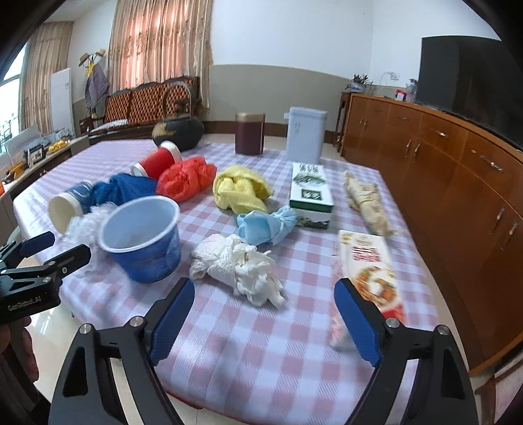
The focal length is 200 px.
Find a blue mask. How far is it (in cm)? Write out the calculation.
Location: (265, 226)
Opposite edges: (263, 212), (270, 245)
Size in pixels = sqrt((270 - 263)^2 + (245 - 212)^2) = 34 px
Physical size ≈ 3.7 cm
Distance = focal length * physical size / size in pixels = 200 * 3.7 / 34 = 21.8 cm
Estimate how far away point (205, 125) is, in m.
2.38
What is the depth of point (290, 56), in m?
1.78
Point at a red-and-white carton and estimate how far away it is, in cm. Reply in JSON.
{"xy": [369, 265], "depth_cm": 15.3}
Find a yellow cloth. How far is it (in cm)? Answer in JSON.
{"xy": [242, 190], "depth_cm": 23.5}
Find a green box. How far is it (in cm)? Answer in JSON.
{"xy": [311, 193], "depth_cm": 24.2}
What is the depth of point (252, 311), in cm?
15.3
